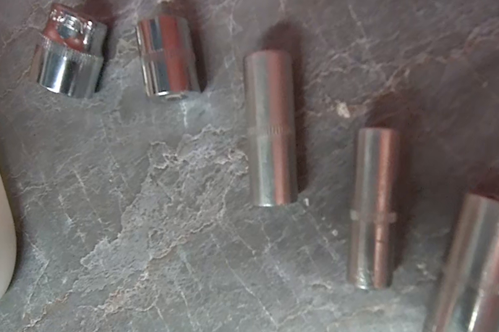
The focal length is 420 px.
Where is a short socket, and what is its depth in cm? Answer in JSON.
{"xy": [165, 35], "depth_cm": 14.7}
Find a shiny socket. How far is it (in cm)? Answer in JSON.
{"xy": [268, 63], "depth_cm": 13.6}
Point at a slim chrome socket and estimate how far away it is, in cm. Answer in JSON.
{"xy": [379, 143], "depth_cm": 12.7}
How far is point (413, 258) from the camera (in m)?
0.141
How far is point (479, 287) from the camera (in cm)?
11.6
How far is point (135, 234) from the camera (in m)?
0.181
